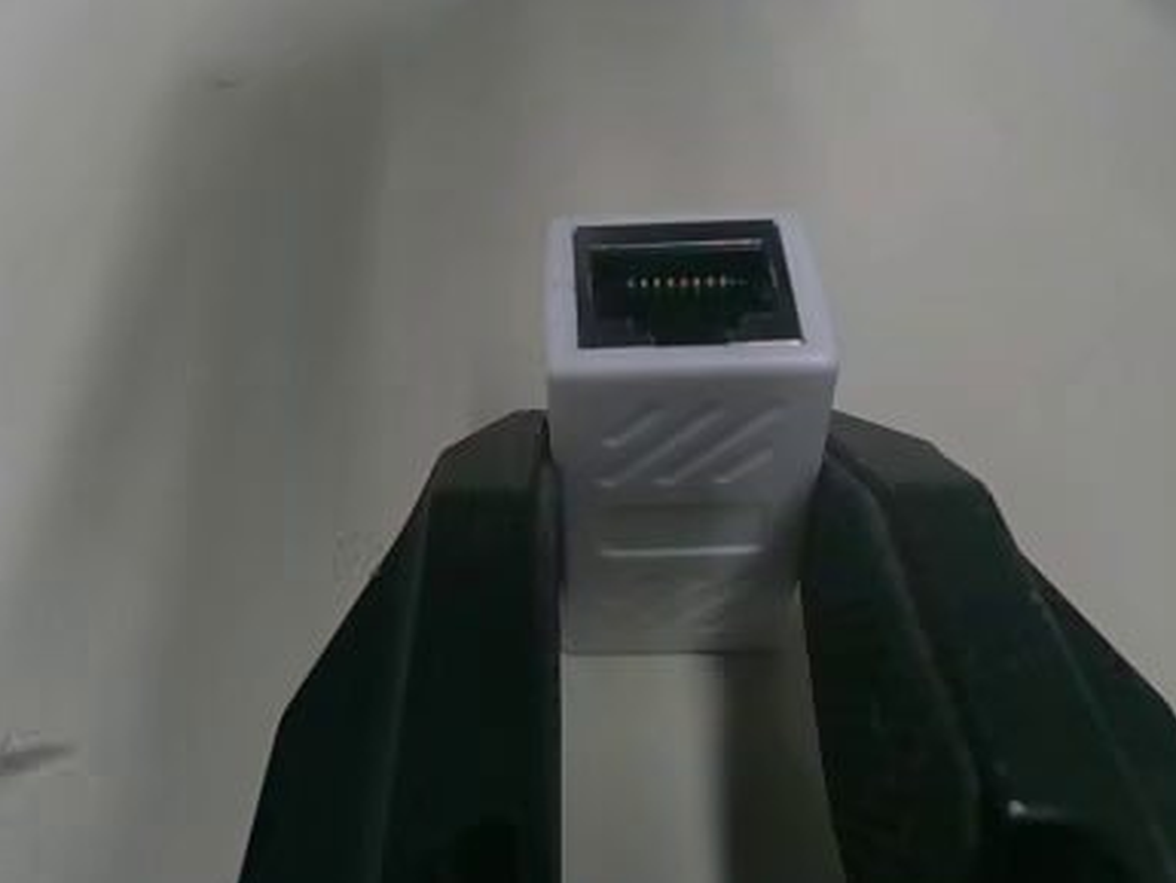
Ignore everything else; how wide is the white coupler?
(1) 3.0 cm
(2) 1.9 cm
2
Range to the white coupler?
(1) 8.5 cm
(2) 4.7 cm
1
